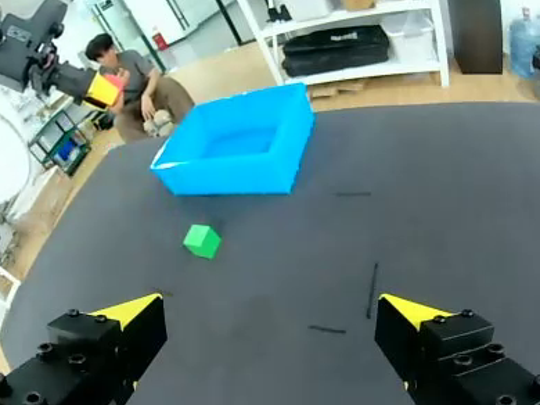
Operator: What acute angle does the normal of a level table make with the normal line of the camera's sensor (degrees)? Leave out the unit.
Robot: 46
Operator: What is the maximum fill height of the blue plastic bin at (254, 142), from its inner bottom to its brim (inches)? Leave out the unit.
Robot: 3
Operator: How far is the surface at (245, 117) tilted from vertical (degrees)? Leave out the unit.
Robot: 6
